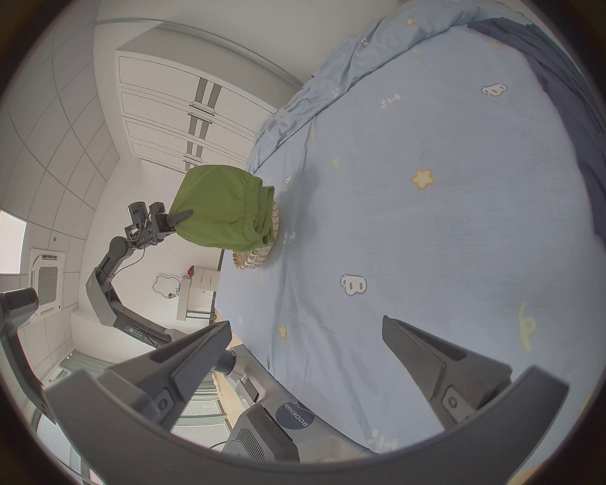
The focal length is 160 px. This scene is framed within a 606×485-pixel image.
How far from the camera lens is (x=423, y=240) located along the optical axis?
188mm

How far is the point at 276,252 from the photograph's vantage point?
0.490 metres

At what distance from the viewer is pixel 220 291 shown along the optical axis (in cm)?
96.2

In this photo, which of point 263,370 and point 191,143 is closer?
point 263,370

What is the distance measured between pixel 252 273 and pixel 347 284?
1.427 ft

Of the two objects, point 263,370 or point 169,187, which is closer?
point 263,370

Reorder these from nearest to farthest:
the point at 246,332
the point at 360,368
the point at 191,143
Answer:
1. the point at 360,368
2. the point at 246,332
3. the point at 191,143

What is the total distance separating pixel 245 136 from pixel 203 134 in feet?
1.482

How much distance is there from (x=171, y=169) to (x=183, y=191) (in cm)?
232.7

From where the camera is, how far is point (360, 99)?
35.6 cm

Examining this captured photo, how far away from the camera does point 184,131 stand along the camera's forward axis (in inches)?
47.28

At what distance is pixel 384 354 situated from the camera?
18.4 cm

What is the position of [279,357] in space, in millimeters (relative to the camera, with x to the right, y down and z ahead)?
(-57, 282, 352)

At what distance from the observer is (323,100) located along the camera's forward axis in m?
0.492

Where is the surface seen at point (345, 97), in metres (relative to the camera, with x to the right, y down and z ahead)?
(0.140, -0.481, 0.421)

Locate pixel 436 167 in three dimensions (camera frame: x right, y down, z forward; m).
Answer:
(0.197, -0.112, 0.186)

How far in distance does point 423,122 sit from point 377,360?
0.395 metres

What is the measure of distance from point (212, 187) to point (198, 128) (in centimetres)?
147.4

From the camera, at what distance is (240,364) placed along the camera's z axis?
1.404 ft

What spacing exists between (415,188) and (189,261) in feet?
11.892

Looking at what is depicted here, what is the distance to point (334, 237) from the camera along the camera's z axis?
32.2cm

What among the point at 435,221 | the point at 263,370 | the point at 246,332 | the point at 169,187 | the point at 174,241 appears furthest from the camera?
the point at 174,241

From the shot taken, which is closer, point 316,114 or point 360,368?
point 360,368
